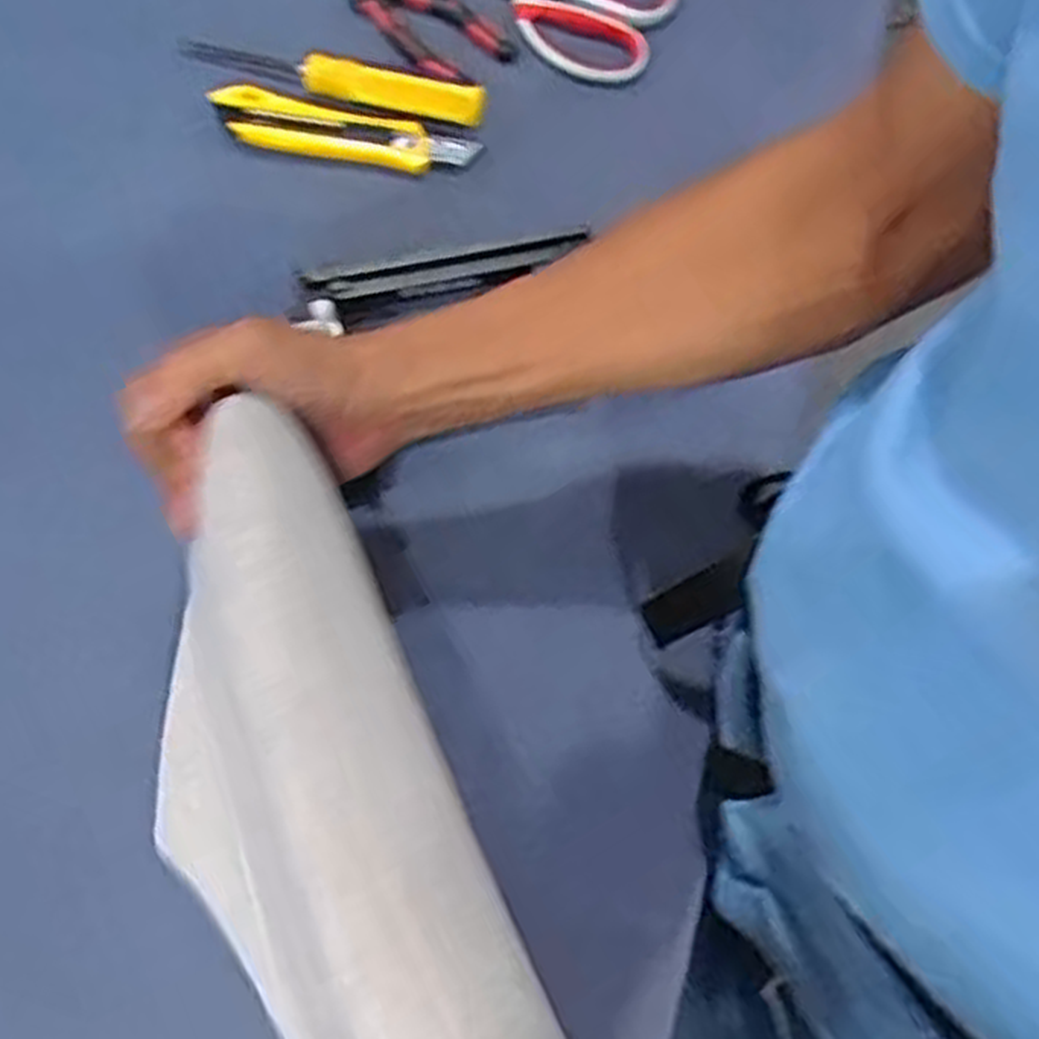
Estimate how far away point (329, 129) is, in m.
0.668
